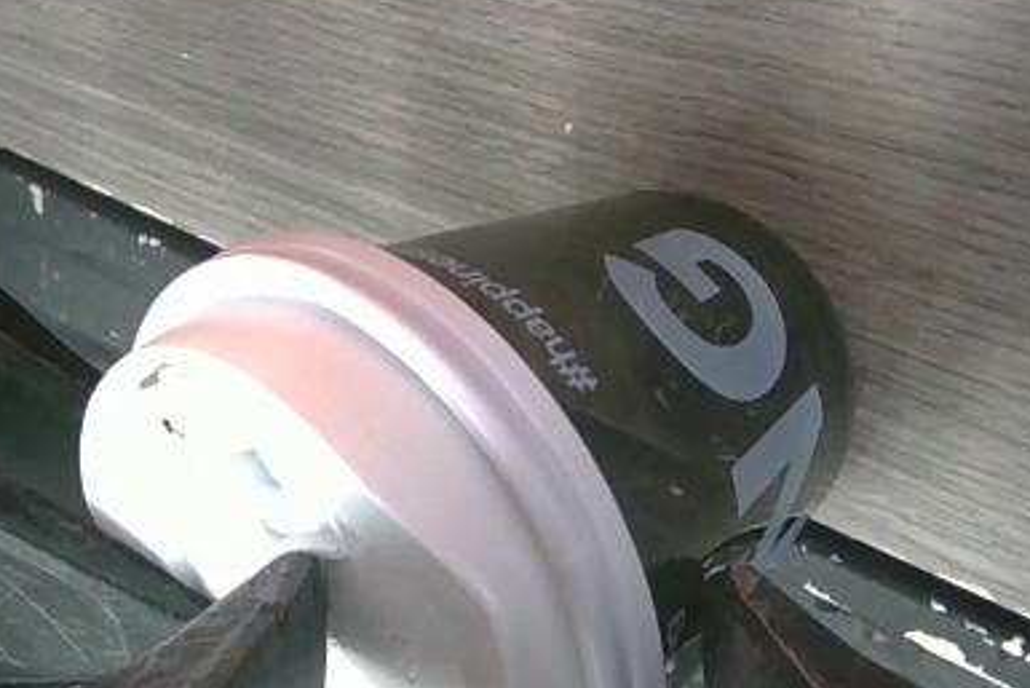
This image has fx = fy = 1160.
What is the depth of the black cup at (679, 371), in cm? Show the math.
Physical span ≈ 6.1 cm
Edges: (564, 209), (793, 530)
Span in pixels = √((793 - 564)² + (530 - 209)²) = 394 px
Distance from the camera = focal length · physical span / span in pixels = 1160 · 6.1 / 394 = 18.0 cm
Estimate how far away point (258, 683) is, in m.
0.111
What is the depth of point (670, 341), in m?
0.164
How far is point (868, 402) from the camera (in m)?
0.198
